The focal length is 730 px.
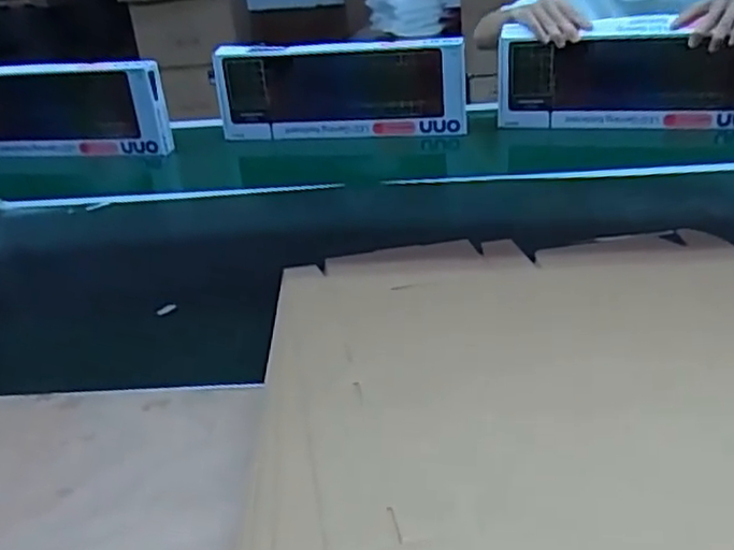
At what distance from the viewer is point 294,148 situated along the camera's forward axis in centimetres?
149.4

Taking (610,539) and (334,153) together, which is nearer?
(610,539)

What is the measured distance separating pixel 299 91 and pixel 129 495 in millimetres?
997

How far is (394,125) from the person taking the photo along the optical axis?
1411mm

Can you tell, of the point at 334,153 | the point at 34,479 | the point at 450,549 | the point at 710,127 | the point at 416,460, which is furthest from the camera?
the point at 334,153

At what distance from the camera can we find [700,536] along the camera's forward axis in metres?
0.41

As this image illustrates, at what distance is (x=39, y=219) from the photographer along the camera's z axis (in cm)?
114.7

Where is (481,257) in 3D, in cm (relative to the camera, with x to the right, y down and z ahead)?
(12.0, -1.9, 76.4)

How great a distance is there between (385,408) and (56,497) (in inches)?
10.19

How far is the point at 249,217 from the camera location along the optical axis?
1152 millimetres

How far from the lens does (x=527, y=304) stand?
0.67 metres

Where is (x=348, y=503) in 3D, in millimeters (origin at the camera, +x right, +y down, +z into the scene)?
(-11, 142, 458)

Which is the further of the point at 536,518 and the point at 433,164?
the point at 433,164

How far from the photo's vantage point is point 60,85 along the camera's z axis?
1603 mm

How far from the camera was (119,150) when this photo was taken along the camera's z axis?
145.4cm

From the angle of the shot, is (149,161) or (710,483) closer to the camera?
(710,483)

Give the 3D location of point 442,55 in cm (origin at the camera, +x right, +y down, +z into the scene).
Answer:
(13.8, -40.2, 134.0)

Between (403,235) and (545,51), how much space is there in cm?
45.7

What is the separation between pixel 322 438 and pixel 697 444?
0.838 feet

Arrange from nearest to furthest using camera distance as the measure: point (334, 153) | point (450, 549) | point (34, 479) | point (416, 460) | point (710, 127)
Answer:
point (450, 549)
point (416, 460)
point (34, 479)
point (710, 127)
point (334, 153)

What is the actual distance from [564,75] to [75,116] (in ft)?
3.45

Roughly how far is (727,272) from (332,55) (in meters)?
0.90

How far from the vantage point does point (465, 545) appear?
1.372 ft
